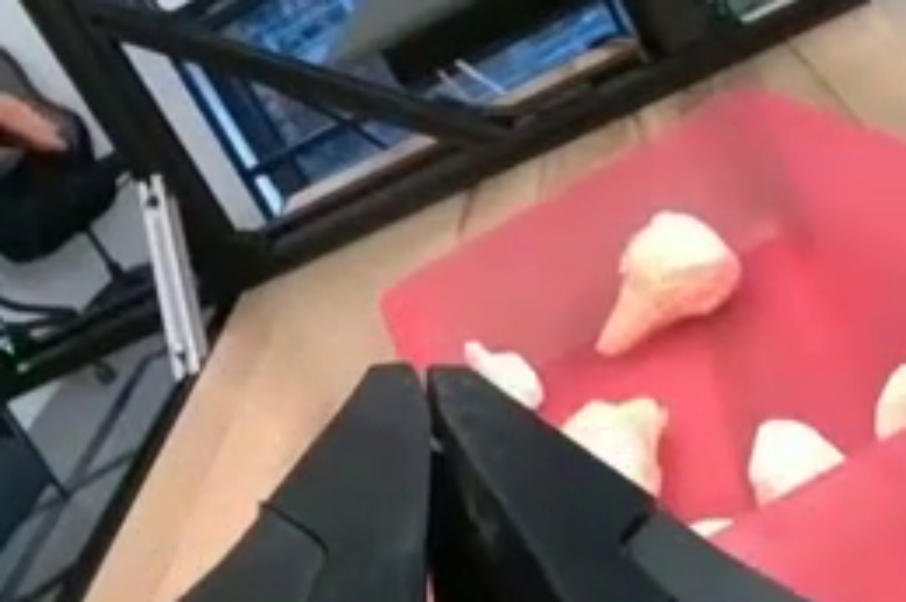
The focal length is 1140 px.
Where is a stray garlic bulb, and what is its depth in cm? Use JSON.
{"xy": [680, 264], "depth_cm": 46.2}
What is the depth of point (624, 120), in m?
0.74
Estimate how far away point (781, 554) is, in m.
0.26
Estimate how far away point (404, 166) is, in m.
0.82
